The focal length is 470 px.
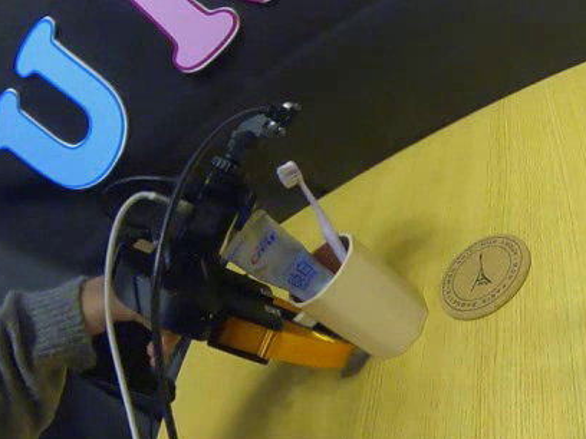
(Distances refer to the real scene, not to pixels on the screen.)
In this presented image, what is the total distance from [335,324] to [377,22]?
0.412 meters

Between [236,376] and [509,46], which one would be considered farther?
[236,376]

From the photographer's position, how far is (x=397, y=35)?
21.43 inches

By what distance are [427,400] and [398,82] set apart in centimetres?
46.9

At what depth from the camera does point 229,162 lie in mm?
352

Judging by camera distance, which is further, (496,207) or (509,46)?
(509,46)

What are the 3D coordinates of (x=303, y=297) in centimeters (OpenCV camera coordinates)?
(0.8, 7.1, 37.9)

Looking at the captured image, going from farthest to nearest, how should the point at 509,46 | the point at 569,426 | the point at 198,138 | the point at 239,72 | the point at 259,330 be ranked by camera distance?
the point at 198,138
the point at 239,72
the point at 509,46
the point at 259,330
the point at 569,426

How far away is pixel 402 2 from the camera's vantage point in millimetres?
506

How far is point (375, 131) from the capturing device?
2.228 ft

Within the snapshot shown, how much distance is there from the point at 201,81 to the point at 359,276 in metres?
0.435

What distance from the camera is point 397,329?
37.7cm

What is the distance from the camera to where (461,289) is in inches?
14.57

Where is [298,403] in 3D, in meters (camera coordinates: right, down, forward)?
(-0.008, 0.211, 0.454)

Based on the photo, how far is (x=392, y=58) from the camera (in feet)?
1.878

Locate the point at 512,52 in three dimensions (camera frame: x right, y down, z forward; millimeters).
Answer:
(258, -259, 525)

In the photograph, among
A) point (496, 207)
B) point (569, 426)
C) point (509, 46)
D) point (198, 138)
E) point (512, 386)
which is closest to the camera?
point (569, 426)

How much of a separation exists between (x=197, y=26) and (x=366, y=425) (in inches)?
22.26

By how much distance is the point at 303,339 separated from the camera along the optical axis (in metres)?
0.370

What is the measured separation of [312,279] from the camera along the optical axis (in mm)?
378

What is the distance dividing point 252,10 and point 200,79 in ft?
0.449

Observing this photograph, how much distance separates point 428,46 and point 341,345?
0.425 meters

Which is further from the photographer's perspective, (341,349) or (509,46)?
(509,46)
